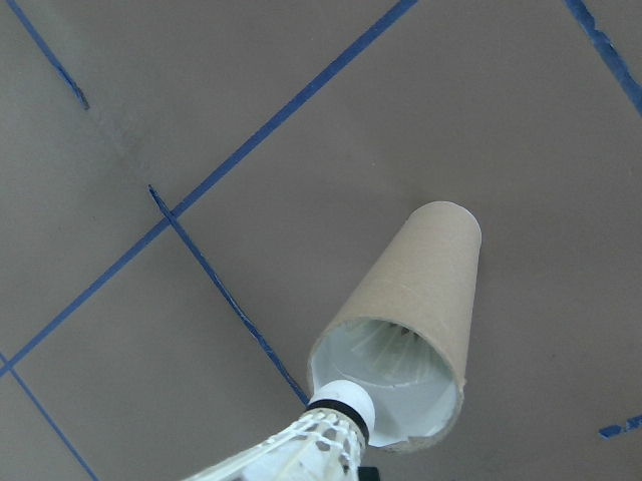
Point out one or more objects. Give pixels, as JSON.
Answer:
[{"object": "tube", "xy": [385, 350]}]

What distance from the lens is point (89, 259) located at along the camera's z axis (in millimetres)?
547

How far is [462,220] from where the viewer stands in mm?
360

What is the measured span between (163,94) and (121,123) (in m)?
0.06

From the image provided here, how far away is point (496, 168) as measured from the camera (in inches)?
14.50

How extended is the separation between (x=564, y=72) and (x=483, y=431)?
316 millimetres

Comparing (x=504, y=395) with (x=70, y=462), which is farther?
(x=70, y=462)

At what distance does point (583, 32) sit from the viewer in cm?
32.1

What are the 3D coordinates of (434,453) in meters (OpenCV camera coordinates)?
(0.113, 0.202, 0.468)

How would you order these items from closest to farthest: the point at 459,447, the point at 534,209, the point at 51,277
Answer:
the point at 534,209
the point at 459,447
the point at 51,277

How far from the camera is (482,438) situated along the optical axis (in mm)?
445

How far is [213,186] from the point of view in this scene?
0.46m

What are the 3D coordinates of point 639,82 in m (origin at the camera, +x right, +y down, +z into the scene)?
(0.216, -0.113, 0.319)

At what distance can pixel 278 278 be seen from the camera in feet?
1.53

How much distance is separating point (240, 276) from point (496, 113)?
0.917 ft

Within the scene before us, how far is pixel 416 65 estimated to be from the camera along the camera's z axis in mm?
363

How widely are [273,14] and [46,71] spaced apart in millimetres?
262

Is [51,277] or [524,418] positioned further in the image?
[51,277]
